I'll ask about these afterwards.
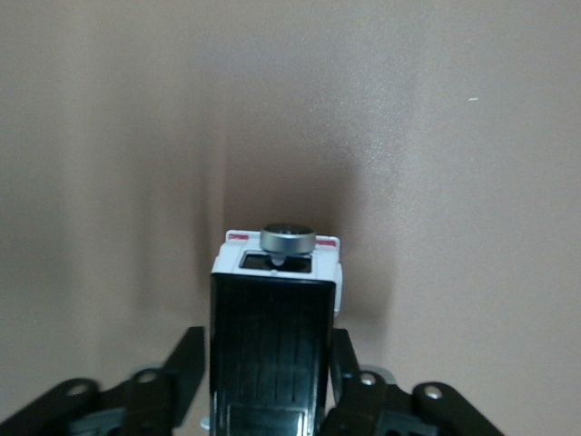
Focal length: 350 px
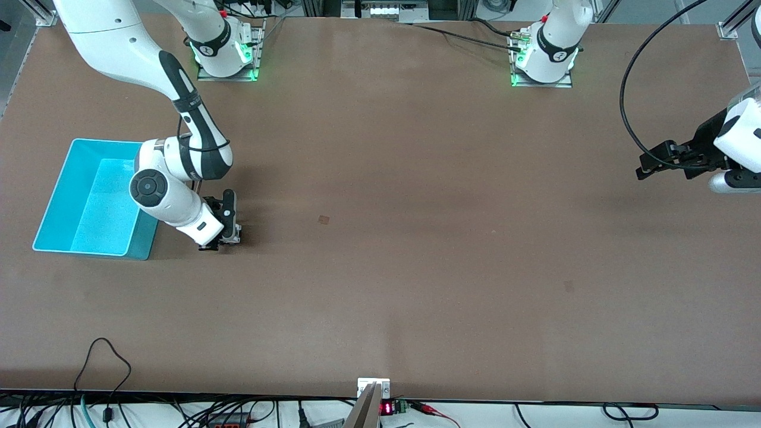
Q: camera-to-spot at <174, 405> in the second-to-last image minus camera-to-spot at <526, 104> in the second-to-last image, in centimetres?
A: -3.7 cm.
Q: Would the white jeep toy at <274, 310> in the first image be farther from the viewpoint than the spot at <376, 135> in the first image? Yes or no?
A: No.
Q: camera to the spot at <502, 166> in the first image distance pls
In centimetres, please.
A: 15.9 cm.
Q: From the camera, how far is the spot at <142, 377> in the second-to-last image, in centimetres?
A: 11.3 cm.
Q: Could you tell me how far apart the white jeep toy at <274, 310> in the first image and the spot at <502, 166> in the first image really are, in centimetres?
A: 12.2 cm.
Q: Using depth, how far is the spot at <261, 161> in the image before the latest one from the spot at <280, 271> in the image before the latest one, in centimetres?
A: 6.0 cm.
